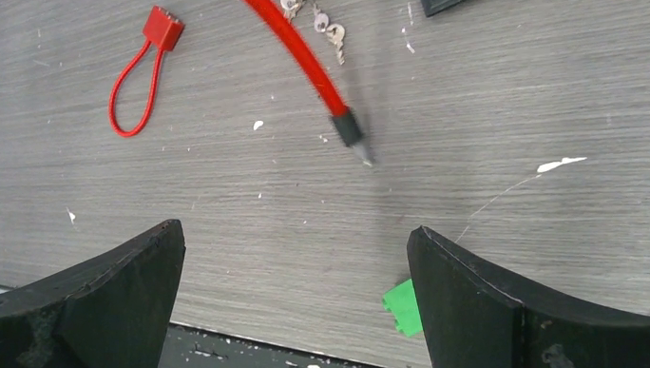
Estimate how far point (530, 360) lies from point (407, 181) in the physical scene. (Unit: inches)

9 inches

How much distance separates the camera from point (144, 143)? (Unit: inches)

17 inches

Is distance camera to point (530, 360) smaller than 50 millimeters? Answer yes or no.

no

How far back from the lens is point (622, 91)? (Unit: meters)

0.25 meters

